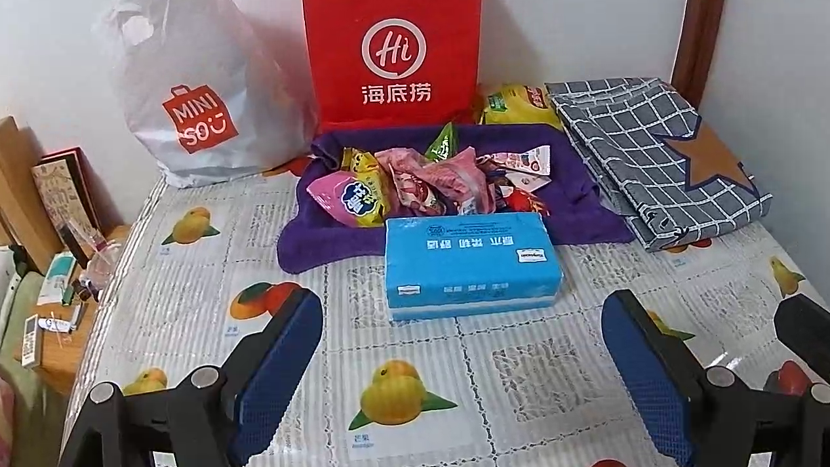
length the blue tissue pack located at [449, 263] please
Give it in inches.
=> around 5.9 inches
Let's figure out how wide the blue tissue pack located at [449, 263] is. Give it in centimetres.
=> around 9.2 centimetres
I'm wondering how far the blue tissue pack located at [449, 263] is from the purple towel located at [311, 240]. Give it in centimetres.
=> around 15.3 centimetres
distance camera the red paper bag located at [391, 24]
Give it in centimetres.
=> around 47.5 centimetres
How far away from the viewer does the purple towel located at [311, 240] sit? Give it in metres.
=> around 0.391 metres
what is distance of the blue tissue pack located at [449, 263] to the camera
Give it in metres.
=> around 0.339 metres
